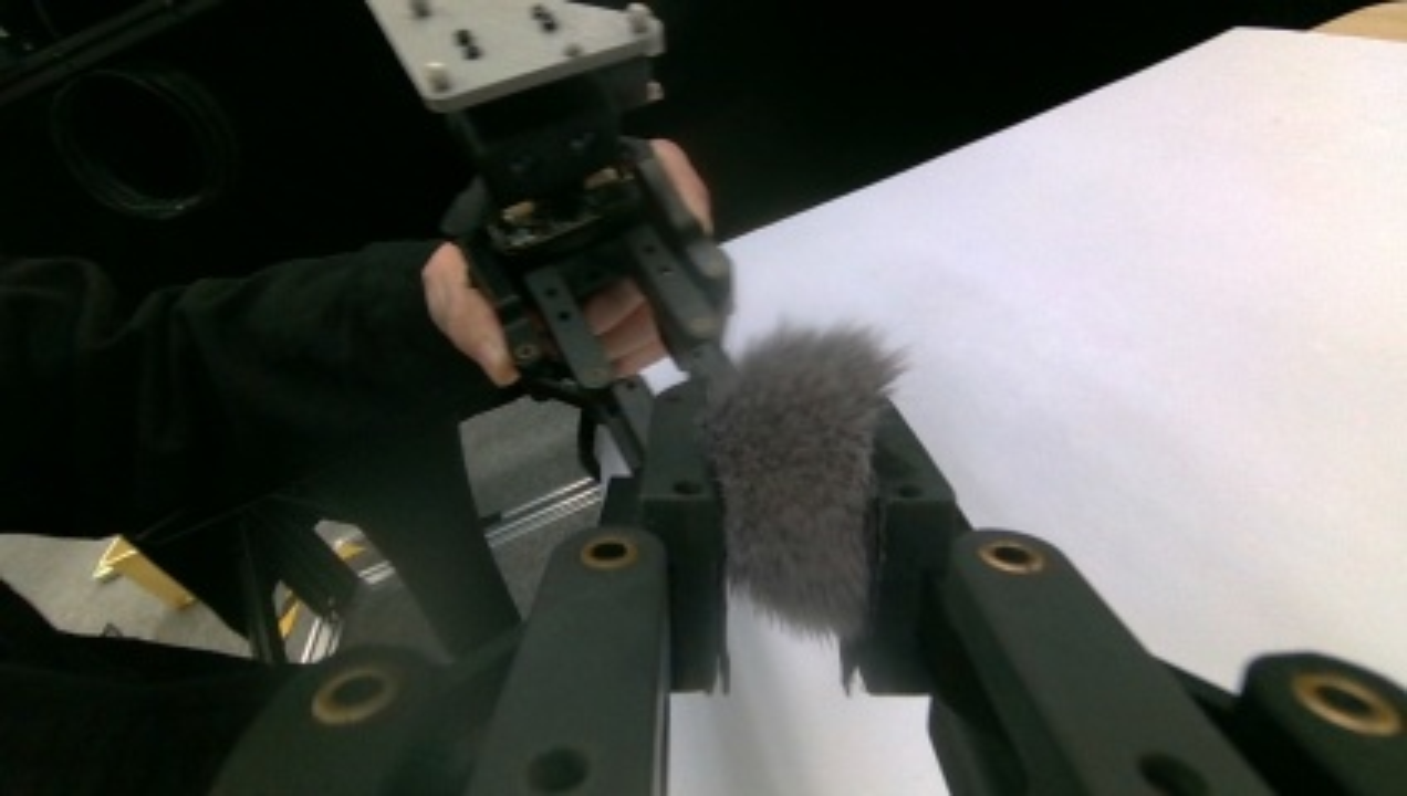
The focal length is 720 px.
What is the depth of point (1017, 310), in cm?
34.8
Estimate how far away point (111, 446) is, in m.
0.342
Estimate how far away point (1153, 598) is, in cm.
21.6
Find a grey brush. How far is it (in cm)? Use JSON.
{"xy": [794, 406], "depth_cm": 8.5}
